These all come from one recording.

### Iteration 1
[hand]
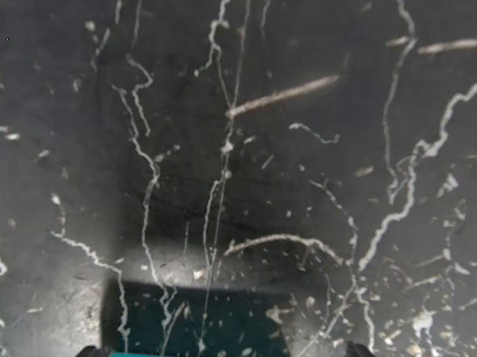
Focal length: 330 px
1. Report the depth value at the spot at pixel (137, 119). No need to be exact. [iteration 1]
approximately 8 centimeters

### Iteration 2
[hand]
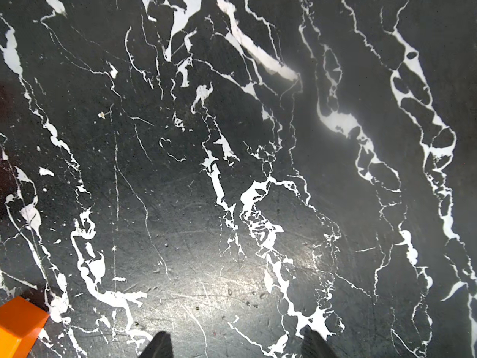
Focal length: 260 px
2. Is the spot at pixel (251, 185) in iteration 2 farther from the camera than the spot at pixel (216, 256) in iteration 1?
yes
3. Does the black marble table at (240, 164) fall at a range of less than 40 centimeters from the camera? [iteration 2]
yes

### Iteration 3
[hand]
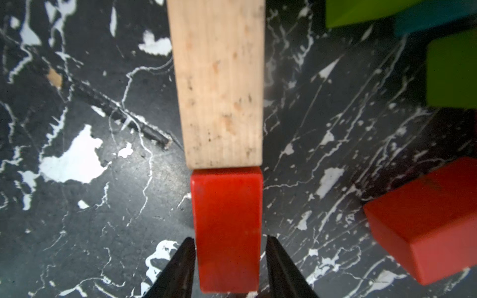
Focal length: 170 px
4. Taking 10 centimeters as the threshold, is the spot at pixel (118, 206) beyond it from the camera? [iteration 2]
yes
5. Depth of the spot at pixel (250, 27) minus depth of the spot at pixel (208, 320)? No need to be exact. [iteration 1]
approximately -2 centimeters
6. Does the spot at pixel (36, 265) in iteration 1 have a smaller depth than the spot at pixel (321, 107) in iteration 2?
yes
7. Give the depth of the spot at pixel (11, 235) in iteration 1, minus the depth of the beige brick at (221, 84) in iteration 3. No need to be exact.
3 centimeters
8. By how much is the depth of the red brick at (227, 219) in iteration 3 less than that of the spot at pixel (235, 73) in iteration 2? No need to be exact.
12 centimeters
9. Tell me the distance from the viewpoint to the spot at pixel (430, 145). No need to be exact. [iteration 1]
approximately 9 centimeters
